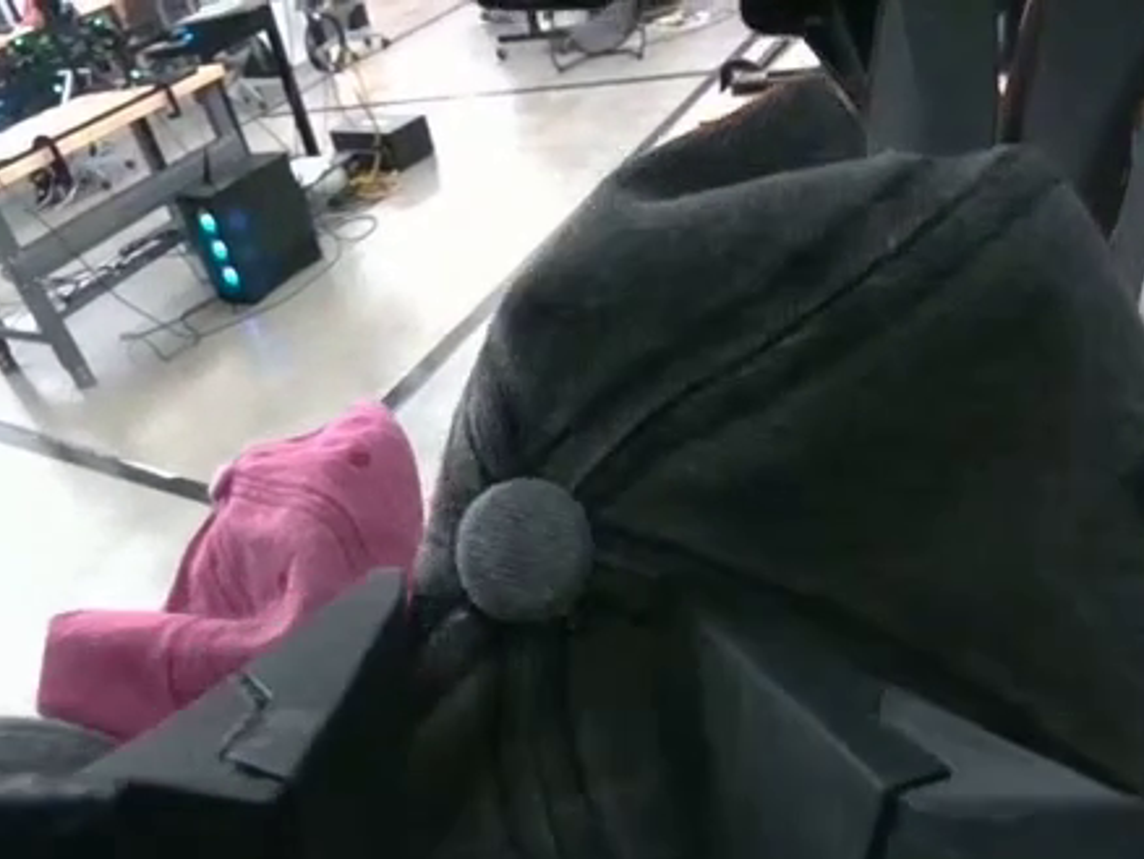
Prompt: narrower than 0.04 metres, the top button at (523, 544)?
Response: yes

